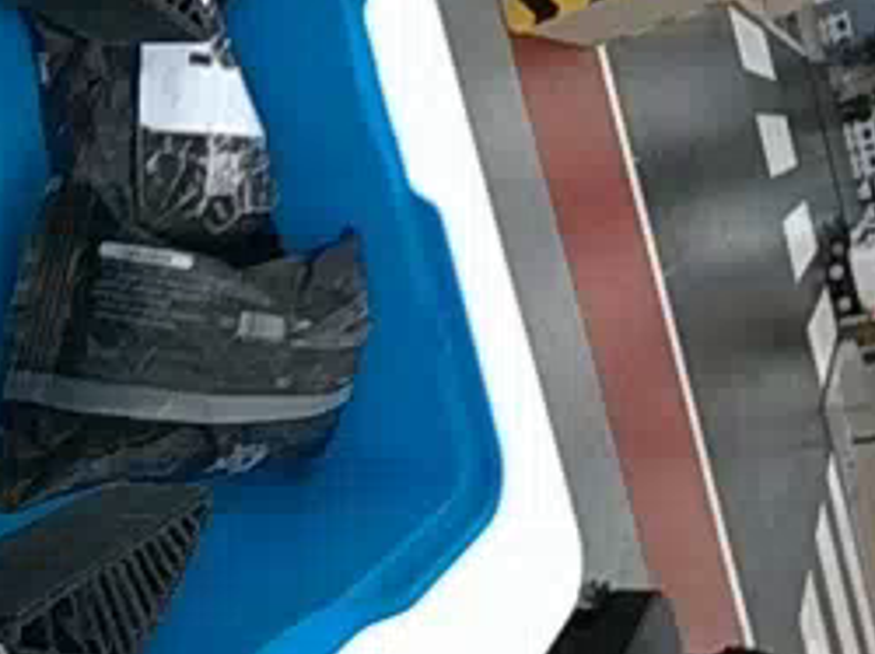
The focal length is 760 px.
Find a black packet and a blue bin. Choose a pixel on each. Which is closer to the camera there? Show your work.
Black packet: at (176, 372), depth ~ 21.3 cm
Blue bin: at (334, 543), depth ~ 24.9 cm
Compare the depths: 21.3 < 24.9
Answer: black packet
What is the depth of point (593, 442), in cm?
232.7
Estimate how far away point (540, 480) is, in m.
0.473
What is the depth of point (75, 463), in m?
0.200
